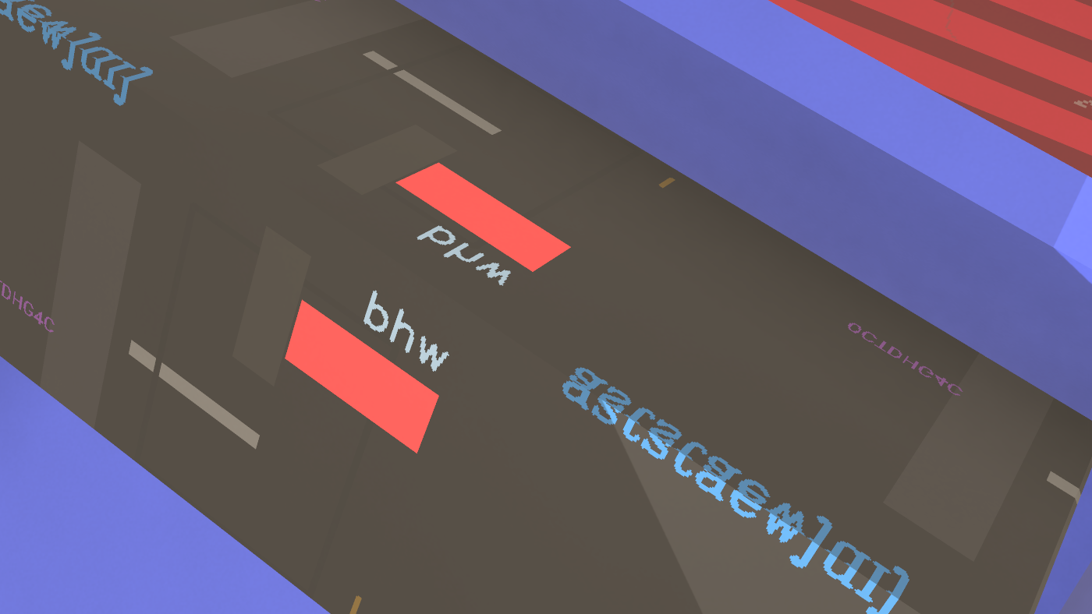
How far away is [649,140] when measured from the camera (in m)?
0.284

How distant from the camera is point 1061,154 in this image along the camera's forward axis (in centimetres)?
29.3

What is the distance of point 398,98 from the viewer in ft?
0.763

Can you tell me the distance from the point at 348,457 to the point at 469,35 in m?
0.123

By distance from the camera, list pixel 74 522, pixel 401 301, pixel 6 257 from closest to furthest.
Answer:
pixel 401 301 → pixel 6 257 → pixel 74 522

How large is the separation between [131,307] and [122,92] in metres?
0.038

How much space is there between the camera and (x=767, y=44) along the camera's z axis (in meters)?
0.227

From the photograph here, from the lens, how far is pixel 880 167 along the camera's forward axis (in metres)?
0.225

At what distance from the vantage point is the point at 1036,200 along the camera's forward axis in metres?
0.213

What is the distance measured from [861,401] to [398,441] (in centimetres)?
7.1

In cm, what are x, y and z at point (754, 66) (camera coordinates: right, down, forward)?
(3.5, -4.1, 22.7)

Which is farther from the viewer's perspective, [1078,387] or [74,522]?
[74,522]

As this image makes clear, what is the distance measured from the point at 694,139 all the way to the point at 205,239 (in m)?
0.103

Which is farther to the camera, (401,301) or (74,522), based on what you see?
(74,522)

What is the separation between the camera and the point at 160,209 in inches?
8.42

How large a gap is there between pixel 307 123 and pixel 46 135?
4.5cm

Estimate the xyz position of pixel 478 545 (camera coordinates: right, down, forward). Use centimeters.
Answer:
(-1.0, 3.7, 20.4)

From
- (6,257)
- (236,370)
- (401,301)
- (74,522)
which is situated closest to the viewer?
(401,301)

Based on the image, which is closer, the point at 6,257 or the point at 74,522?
the point at 6,257

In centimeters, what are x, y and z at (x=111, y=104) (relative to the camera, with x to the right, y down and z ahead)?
(-6.9, -3.2, 21.1)

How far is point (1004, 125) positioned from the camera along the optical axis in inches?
11.70

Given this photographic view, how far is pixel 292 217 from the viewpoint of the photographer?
0.656 ft

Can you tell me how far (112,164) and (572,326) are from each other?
0.082 meters
